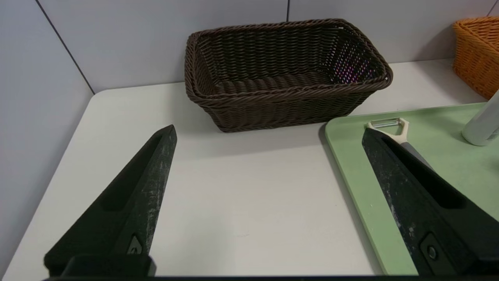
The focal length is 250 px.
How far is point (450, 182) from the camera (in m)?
0.345
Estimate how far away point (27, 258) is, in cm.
29.8
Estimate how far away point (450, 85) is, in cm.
49.6
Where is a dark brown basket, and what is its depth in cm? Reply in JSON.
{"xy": [281, 74], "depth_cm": 51.3}
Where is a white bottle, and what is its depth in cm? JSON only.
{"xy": [480, 131], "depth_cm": 36.8}
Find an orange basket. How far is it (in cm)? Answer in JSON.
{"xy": [475, 66], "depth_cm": 46.2}
